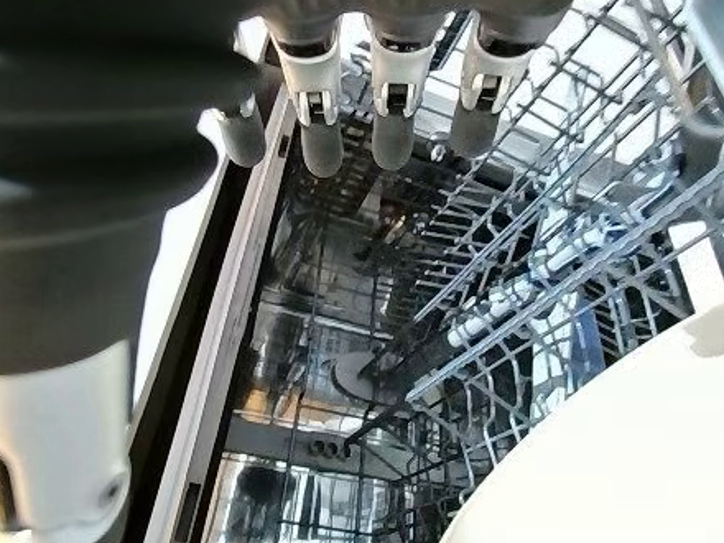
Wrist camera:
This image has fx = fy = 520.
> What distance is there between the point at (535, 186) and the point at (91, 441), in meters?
Between the point at (535, 186) and the point at (91, 441), the distance is 0.481m.
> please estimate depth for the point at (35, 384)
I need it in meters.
The point at (35, 384) has a depth from the camera of 0.057m.
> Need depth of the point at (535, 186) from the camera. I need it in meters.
The point at (535, 186) sits 0.494m from the camera.
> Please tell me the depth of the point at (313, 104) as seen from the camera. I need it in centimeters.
The z-distance from the camera to the point at (313, 104) is 16.9cm.
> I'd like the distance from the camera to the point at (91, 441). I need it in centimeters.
The point at (91, 441) appears at a camera distance of 6.6cm.
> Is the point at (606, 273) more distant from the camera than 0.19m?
yes
